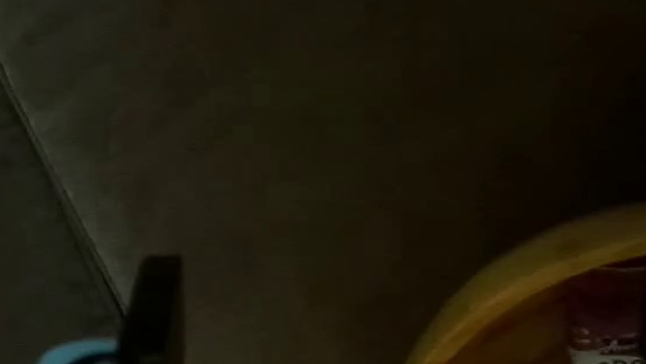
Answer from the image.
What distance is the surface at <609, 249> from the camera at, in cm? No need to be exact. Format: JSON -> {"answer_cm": 33}
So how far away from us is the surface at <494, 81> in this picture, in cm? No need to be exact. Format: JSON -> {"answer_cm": 47}
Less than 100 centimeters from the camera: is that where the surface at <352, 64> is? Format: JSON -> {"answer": true}
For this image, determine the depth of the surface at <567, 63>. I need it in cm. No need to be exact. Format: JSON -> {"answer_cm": 47}
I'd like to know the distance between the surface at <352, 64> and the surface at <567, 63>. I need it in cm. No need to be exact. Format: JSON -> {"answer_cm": 11}
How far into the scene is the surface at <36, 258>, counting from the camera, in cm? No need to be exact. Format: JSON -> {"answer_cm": 51}
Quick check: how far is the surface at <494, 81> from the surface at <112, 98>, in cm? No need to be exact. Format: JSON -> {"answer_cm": 21}
